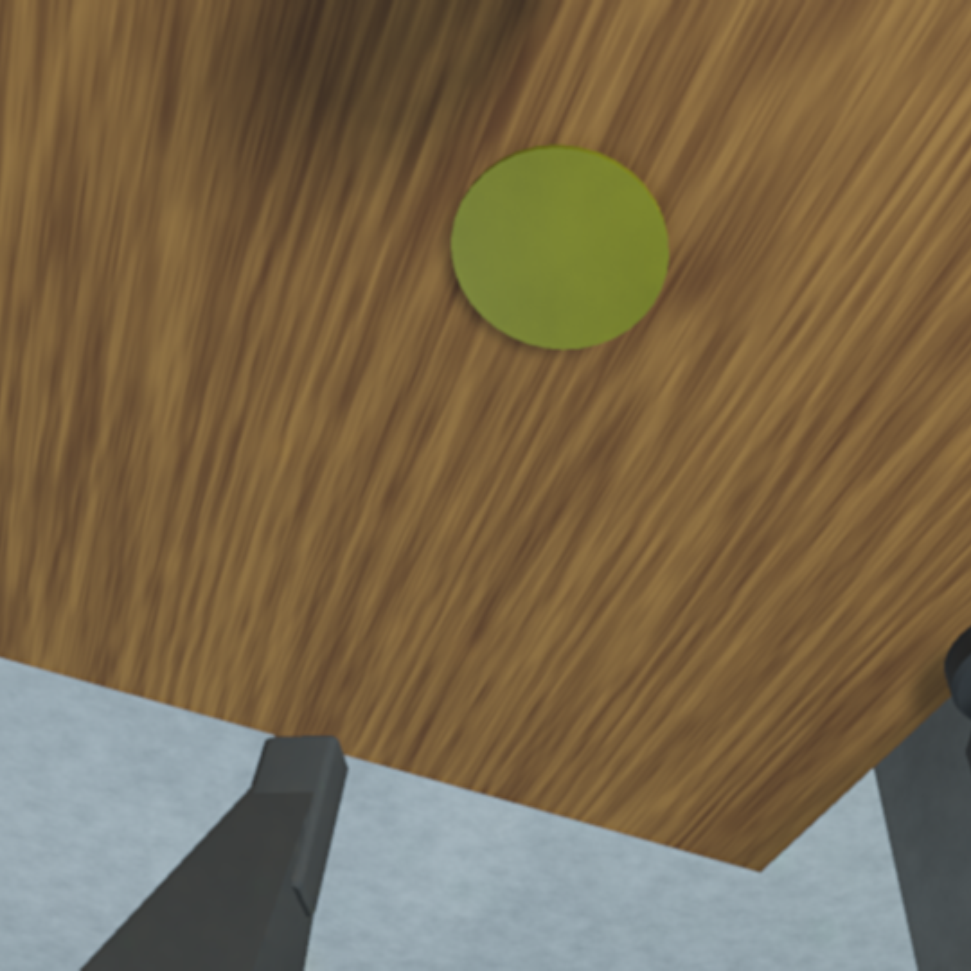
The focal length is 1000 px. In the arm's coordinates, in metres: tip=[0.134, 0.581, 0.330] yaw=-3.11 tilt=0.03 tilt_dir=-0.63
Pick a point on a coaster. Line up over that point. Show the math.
Coaster: at (560, 247)
Where the gripper would land: (642, 40)
Error right in the image ≈ -0.037 m
Error up in the image ≈ -0.080 m
Image right, in the arm's axes = (cos(yaw), sin(yaw)) = (cos(-3.11), sin(-3.11)) = (-1.000, -0.032)
Image up, in the arm's axes = (-sin(yaw), cos(yaw)) = (0.032, -1.000)
Move = error right × image right + error up × image up = -0.037 × (-1.000, -0.032) + (-0.080) × (0.032, -1.000) = (0.034, 0.081) m
Target = tip + move = (0.134, 0.581) + (0.034, 0.081) = (0.168, 0.662) m
Distance to move = √(0.034² + 0.081²) = 0.088 m
Lined up before the move (within 0.02 m)? 0.088 ≥ 0.02, so no
